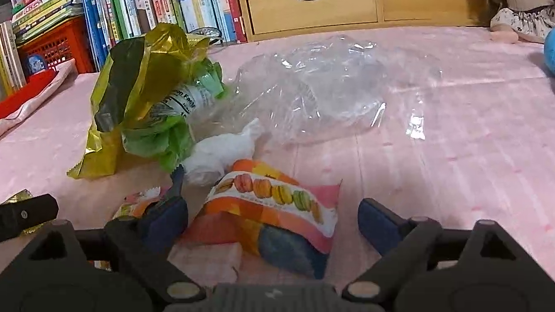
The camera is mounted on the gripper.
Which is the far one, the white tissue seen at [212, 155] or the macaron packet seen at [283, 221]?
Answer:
That would be the white tissue.
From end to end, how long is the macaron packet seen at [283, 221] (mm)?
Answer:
Maybe 65 millimetres.
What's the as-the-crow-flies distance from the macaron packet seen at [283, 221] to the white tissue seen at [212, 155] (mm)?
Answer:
My estimate is 75 millimetres.
